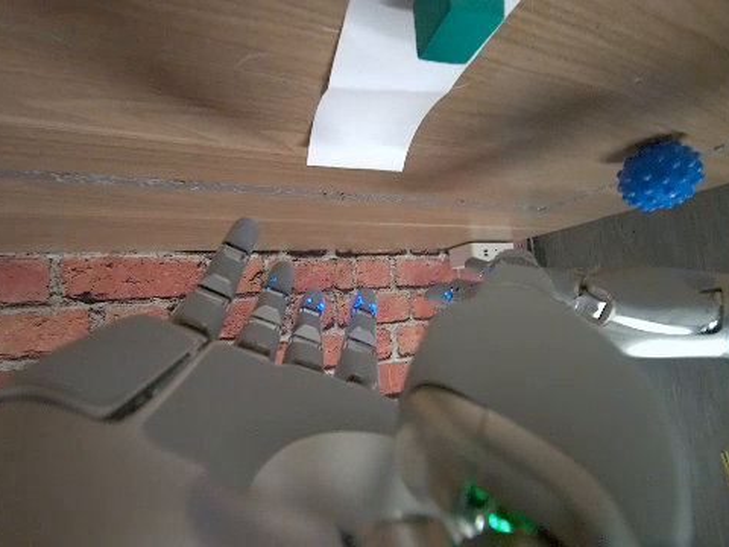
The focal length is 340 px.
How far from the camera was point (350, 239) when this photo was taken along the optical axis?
46.9 centimetres

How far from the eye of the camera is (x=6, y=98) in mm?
154

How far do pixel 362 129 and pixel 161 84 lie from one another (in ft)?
0.38

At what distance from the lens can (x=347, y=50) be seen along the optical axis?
163 millimetres

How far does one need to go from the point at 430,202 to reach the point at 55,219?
1.187ft

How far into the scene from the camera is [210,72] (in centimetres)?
16.0

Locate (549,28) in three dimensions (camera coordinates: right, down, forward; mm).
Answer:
(86, -107, 171)

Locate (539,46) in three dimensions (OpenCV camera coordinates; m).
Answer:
(0.087, -0.105, 0.181)

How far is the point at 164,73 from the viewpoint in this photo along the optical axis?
157mm

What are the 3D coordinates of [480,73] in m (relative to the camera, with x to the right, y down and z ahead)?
(0.062, -0.100, 0.193)

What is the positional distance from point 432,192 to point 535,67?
155 mm

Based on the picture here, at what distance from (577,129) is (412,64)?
0.532 feet

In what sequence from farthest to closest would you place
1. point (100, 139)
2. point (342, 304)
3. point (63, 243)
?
point (342, 304) > point (63, 243) > point (100, 139)

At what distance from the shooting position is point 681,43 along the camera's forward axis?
0.20m

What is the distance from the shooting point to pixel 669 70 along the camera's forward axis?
0.22 m

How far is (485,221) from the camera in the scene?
0.47 m

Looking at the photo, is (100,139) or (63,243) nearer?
(100,139)

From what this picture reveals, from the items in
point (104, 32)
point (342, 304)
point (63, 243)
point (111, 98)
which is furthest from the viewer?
point (342, 304)

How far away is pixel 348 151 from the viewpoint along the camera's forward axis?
247 millimetres

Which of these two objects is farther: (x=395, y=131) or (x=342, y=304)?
(x=342, y=304)

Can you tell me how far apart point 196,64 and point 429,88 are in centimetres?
12.2

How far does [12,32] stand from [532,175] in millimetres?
368
